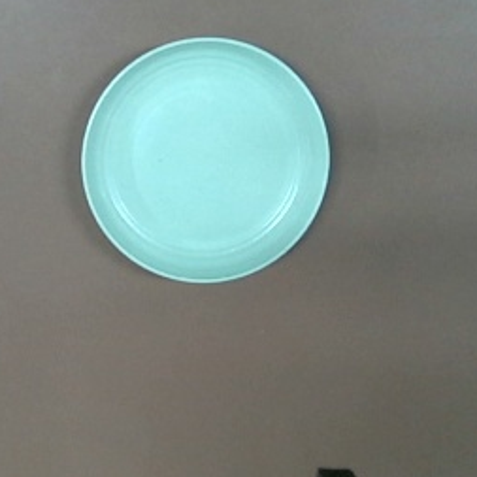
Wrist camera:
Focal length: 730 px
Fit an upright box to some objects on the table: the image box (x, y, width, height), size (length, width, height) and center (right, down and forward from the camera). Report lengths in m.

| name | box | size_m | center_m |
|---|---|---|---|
| turquoise plate | [81, 38, 249, 245] | [0.195, 0.194, 0.018] | [-0.028, -0.063, 0.604] |

